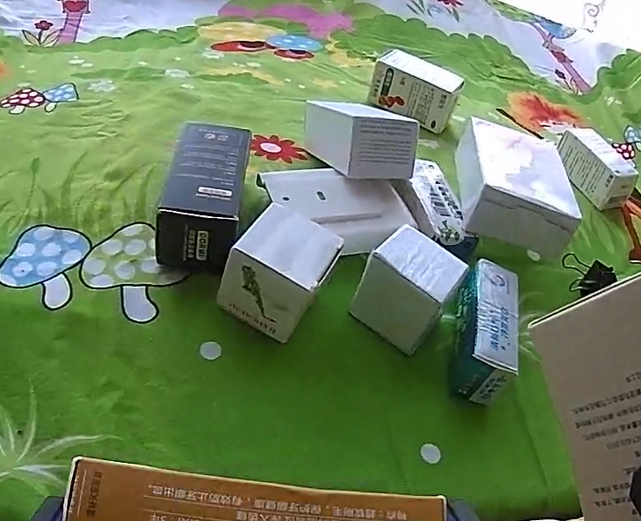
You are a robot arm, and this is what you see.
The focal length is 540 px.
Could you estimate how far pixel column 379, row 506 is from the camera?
Seen from the camera, pixel column 379, row 506 lies at a depth of 0.100 meters.

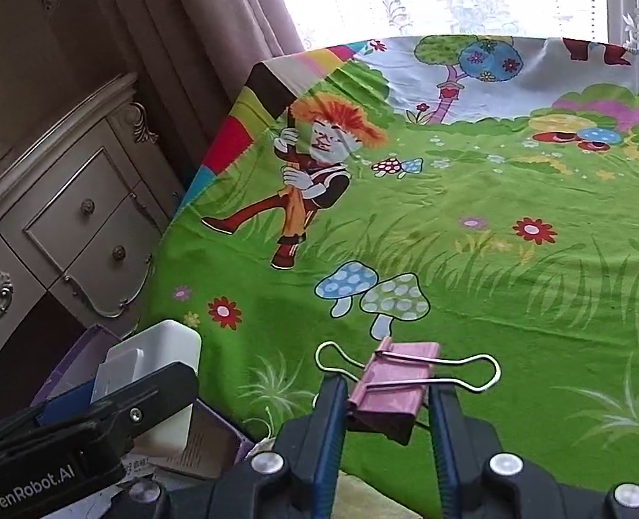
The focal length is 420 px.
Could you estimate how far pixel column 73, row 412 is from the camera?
Seen from the camera, pixel column 73, row 412 lies at a depth of 0.186 meters.

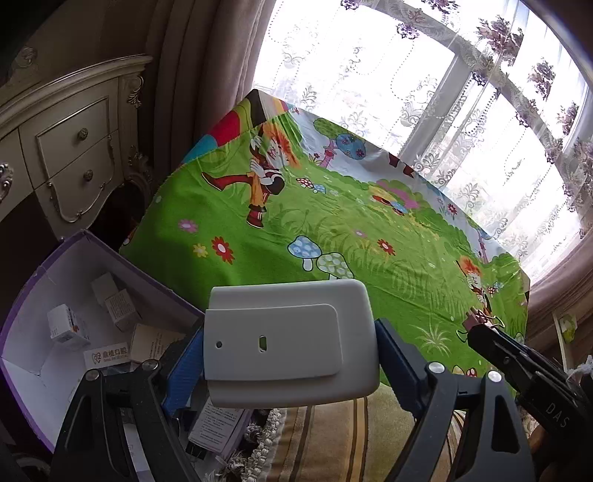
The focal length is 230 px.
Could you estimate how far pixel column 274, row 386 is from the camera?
Seen from the camera, pixel column 274, row 386 lies at a depth of 0.088 meters.

